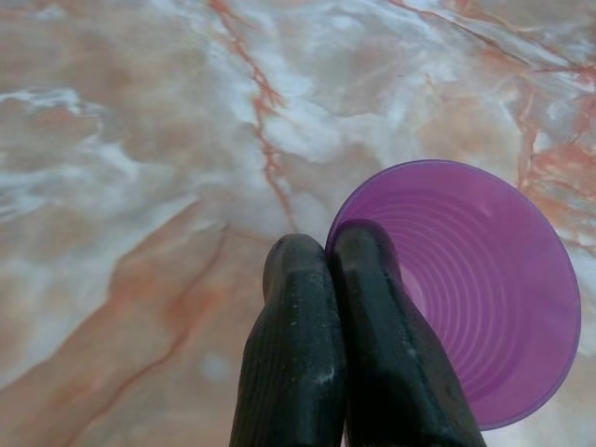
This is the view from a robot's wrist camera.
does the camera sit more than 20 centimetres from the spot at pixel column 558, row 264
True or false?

False

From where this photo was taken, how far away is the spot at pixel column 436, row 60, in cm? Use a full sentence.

The spot at pixel column 436, row 60 sits 33 centimetres from the camera.

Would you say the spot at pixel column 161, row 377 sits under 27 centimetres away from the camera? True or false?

True

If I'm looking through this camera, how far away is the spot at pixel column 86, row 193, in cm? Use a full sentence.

In this image, the depth of the spot at pixel column 86, row 193 is roughly 20 centimetres.

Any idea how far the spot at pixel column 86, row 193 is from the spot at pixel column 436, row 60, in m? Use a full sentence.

The spot at pixel column 436, row 60 lies at a distance from the spot at pixel column 86, row 193 of about 0.30 metres.

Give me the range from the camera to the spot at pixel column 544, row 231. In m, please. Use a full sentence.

Measured from the camera, the spot at pixel column 544, row 231 is 0.12 metres away.

